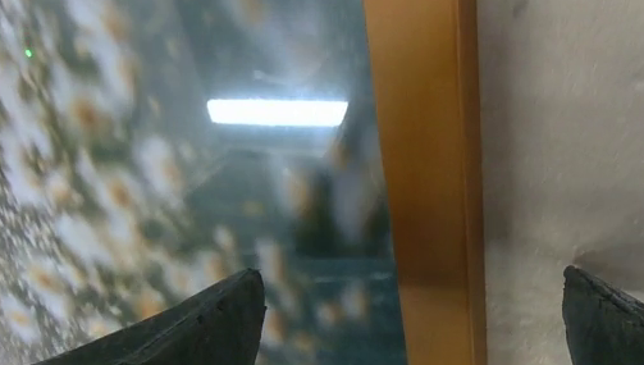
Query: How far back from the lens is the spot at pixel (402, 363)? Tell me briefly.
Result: The depth is 173 mm.
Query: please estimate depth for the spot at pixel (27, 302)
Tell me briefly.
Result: Roughly 235 mm.
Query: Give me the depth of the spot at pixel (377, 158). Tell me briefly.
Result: The depth is 138 mm.
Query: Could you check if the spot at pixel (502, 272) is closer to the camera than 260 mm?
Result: yep
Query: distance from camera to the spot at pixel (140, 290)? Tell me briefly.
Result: Somewhere near 202 mm.
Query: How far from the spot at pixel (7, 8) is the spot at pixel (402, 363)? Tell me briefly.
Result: About 148 mm apart.
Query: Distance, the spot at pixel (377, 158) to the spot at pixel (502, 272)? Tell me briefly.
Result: That's roughly 51 mm.
